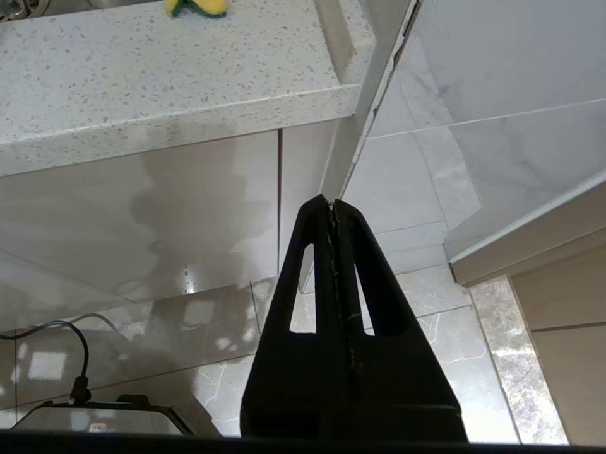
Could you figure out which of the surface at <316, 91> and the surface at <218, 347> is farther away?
The surface at <218, 347> is farther.
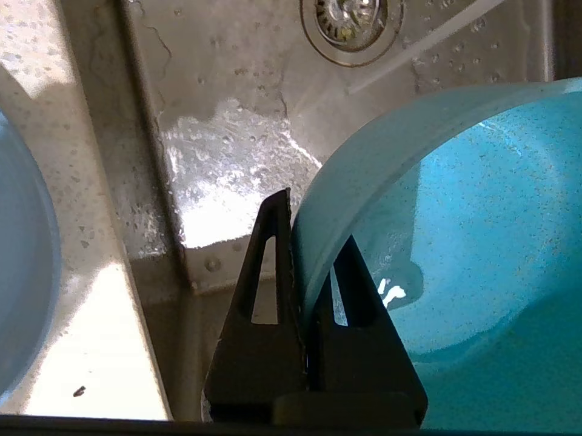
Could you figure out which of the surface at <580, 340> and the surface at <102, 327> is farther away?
The surface at <102, 327> is farther.
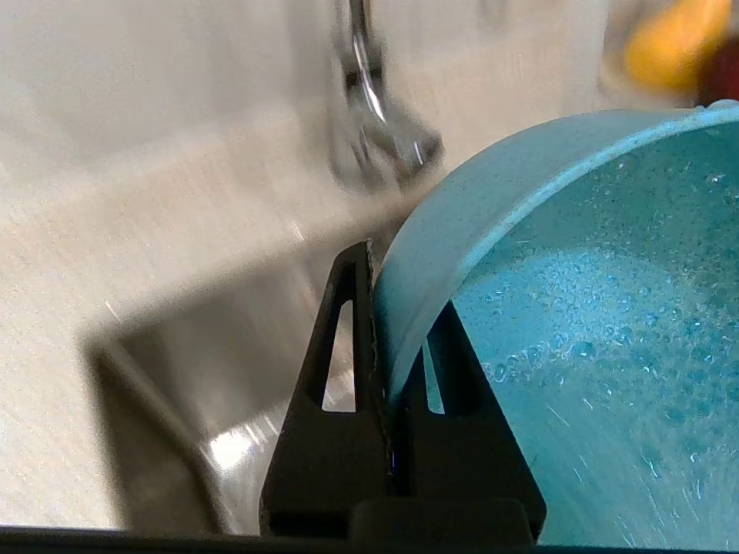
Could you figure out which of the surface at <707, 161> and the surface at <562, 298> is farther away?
The surface at <562, 298> is farther.
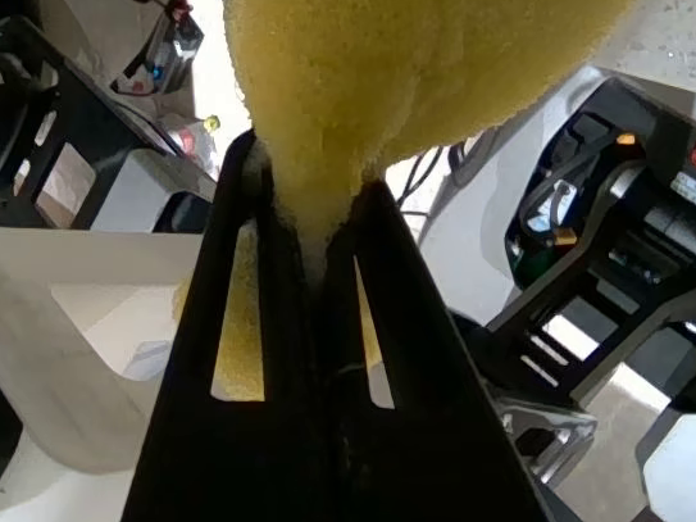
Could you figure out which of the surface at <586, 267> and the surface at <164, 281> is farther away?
The surface at <586, 267> is farther.
